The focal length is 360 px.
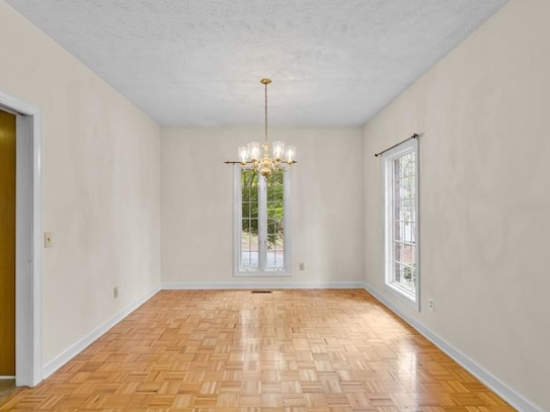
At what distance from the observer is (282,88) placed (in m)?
4.10

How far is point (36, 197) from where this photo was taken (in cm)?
261

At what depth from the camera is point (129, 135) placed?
4519 millimetres

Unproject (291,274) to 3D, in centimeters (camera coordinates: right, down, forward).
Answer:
(26, 115, 603)

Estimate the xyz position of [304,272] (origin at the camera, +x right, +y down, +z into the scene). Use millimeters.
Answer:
(484, 1117, 6036)

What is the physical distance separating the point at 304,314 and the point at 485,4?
3.50 m

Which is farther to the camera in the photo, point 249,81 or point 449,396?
point 249,81

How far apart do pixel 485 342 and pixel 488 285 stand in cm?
42

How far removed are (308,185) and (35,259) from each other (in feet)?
13.9

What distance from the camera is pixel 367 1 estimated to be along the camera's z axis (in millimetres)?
2410

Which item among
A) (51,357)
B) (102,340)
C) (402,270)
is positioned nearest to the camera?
(51,357)

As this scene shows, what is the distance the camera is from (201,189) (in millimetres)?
5956

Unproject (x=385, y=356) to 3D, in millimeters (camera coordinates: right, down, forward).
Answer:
(956, 1313, 3165)

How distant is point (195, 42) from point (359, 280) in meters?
4.54

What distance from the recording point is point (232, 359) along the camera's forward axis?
306 cm

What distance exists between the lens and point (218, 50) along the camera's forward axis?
307cm

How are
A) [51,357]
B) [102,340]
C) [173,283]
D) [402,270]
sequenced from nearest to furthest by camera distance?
[51,357]
[102,340]
[402,270]
[173,283]

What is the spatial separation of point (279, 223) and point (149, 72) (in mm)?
3308

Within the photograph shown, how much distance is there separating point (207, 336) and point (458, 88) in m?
3.26

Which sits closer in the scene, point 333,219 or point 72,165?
point 72,165

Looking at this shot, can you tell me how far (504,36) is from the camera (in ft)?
8.30

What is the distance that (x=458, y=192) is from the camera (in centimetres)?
314

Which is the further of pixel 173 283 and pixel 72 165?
pixel 173 283
